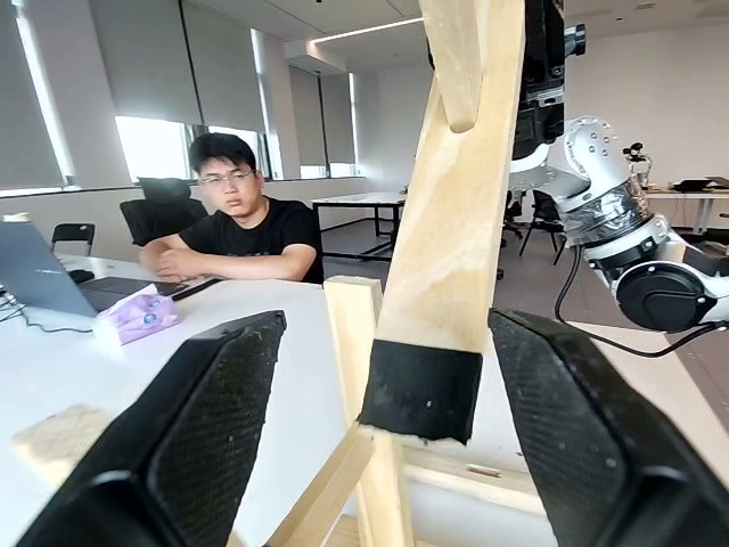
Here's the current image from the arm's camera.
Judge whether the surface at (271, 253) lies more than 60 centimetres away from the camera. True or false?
True.

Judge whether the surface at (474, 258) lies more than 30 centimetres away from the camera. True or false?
False.

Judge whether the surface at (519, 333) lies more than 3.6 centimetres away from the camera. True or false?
True.

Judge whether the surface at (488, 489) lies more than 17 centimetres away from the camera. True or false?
True.

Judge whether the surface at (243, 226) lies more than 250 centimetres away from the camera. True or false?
False.

